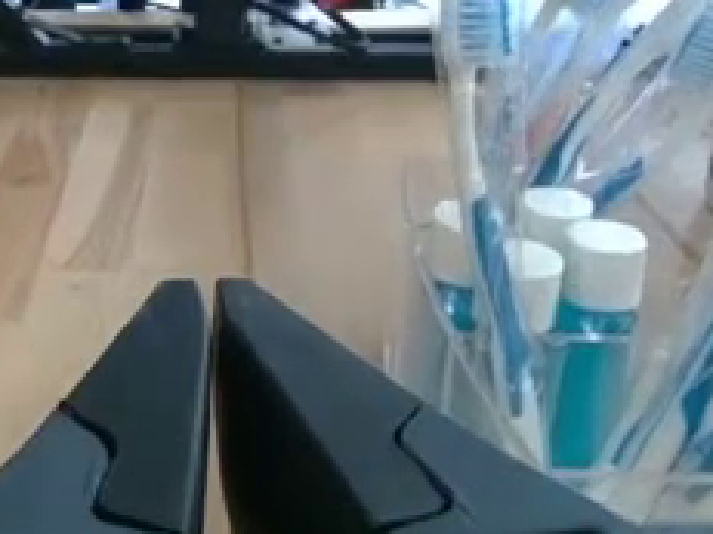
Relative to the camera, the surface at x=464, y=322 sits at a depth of 0.305 metres.
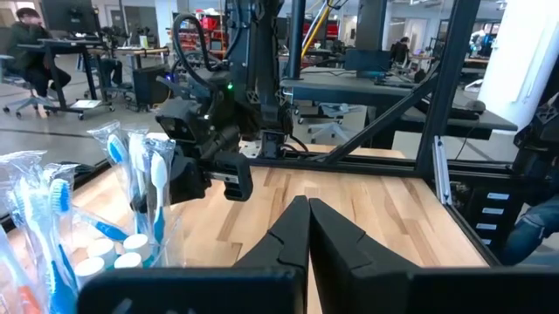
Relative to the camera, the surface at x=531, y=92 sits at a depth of 3.261 metres.
